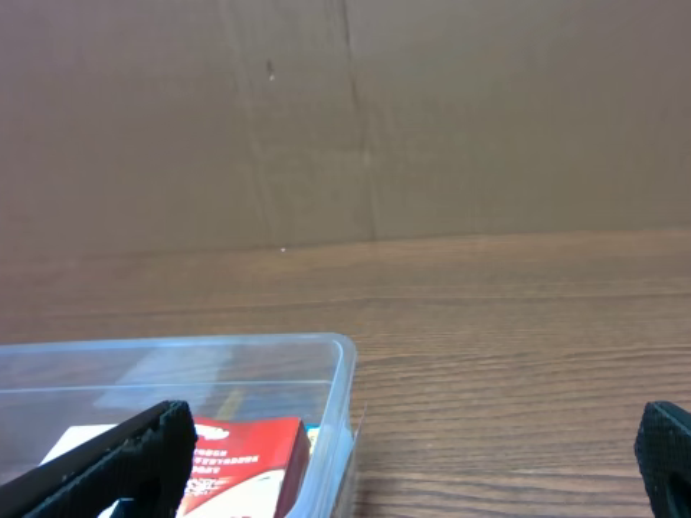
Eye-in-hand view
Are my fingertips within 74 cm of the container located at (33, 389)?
yes
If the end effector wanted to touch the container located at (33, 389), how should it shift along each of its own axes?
25.1 cm left, 13.7 cm down and 17.0 cm forward
